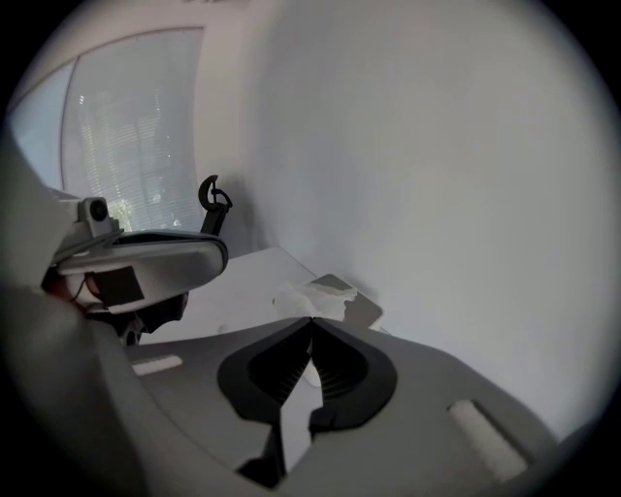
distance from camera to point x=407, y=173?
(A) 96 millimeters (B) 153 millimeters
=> B
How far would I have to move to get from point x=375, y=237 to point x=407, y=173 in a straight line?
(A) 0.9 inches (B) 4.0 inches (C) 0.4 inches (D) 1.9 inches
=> B
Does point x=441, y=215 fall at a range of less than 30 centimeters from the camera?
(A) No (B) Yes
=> B
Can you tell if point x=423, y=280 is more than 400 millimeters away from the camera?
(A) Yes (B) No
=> B
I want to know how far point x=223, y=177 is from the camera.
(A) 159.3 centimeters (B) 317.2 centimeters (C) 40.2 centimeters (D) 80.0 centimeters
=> D
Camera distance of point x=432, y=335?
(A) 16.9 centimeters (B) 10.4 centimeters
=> A
